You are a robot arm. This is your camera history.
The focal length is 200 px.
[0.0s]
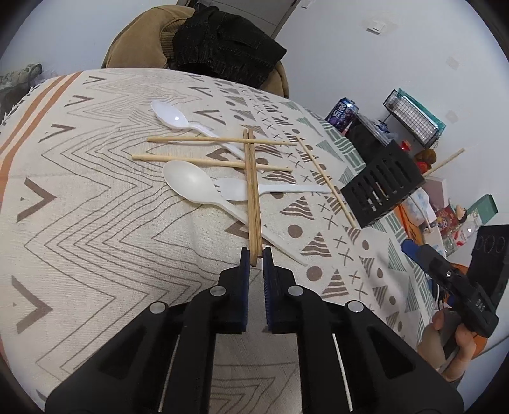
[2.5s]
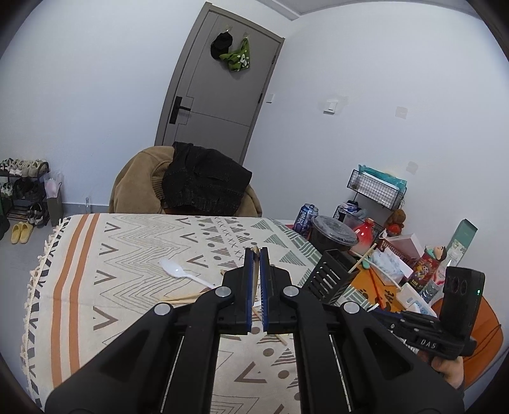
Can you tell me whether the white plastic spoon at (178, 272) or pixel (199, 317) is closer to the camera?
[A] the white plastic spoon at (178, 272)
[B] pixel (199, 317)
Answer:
B
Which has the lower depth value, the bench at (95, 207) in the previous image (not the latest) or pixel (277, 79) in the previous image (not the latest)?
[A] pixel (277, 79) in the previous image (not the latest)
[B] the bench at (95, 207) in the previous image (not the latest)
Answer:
B
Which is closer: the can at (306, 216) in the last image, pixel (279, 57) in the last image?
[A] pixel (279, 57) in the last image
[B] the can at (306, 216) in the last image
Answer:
B
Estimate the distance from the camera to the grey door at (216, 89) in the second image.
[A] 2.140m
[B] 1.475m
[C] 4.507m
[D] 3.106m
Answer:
B
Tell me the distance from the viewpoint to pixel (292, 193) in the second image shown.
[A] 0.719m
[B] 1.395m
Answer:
B
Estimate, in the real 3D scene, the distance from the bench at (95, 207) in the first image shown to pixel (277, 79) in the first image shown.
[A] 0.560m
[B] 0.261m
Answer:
A
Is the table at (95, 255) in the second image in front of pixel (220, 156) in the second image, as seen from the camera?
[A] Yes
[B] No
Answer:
A
